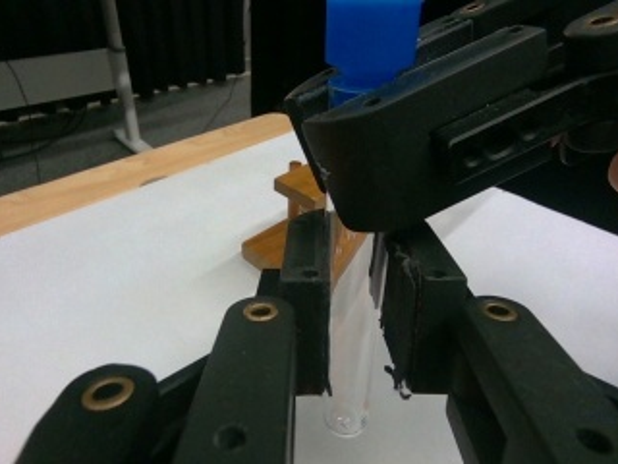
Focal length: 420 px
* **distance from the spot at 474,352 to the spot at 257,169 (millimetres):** 401
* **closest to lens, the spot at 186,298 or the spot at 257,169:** spot at 186,298
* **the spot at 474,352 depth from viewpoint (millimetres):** 67
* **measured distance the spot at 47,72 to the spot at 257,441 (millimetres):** 1783
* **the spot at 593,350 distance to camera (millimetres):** 281
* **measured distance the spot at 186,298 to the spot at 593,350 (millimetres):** 283
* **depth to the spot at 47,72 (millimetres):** 1468
